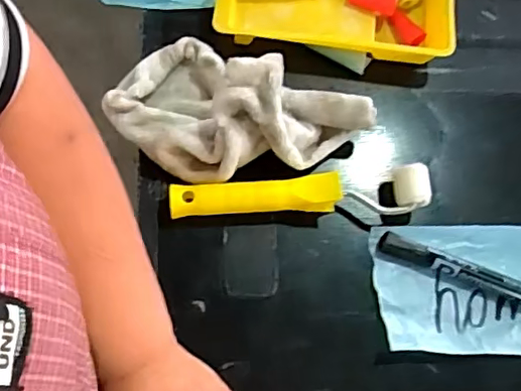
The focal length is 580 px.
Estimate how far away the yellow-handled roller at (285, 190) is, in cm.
45.3
